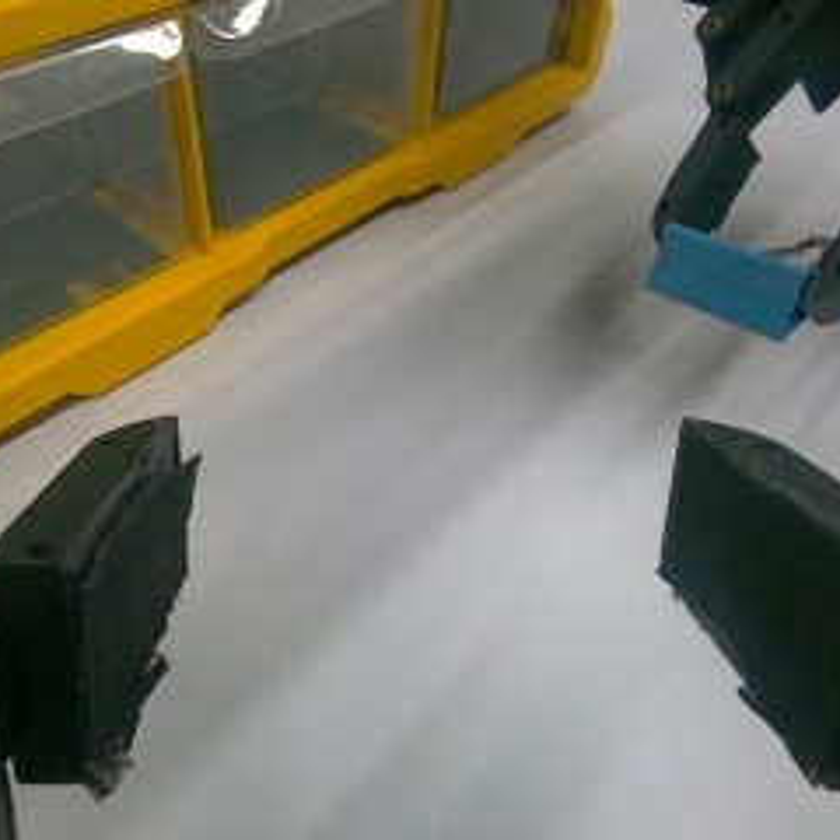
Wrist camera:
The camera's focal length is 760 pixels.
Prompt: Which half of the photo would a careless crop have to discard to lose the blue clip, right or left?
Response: right

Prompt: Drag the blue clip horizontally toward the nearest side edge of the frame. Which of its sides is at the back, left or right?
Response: left

